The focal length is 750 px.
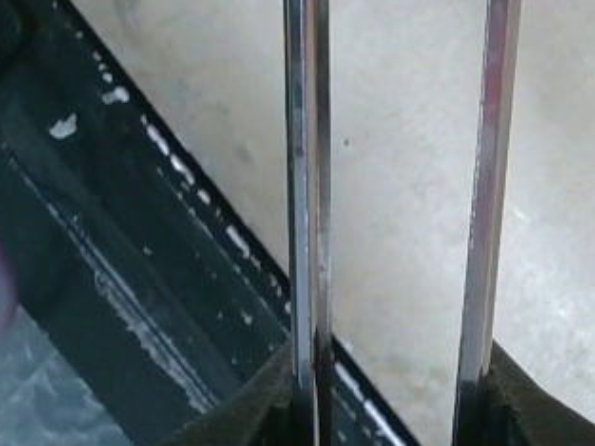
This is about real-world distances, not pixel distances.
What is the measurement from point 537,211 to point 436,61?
0.06 metres

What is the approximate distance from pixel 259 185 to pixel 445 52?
0.293 feet

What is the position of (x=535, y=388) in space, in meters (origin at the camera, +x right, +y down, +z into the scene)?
(0.035, 0.024, 0.104)

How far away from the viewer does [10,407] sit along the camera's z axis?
0.37m

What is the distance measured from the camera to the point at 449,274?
276mm

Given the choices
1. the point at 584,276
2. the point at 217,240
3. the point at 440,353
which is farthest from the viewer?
the point at 217,240

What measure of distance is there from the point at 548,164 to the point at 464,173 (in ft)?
0.10

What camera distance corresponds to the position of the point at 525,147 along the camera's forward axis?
253mm

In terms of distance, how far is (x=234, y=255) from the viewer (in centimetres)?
30.8

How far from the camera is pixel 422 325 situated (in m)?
0.29

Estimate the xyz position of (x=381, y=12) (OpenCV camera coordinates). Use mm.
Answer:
(30, -73, 262)

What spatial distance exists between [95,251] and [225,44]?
10.7 cm

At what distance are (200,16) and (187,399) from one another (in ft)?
0.52

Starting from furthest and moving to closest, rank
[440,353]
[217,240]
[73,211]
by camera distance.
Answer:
[73,211] > [217,240] > [440,353]

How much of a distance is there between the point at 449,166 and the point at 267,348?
0.357 ft

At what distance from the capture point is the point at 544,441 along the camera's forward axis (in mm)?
84

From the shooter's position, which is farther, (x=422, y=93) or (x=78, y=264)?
(x=78, y=264)

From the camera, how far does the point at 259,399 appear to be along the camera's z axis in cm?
10.5

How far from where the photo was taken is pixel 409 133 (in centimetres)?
26.9

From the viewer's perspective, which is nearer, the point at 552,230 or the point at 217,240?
the point at 552,230

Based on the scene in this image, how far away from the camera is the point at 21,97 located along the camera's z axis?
1.068 feet

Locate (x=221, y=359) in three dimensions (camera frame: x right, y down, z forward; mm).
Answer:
(-31, 58, 321)

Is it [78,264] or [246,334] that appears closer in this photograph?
[246,334]
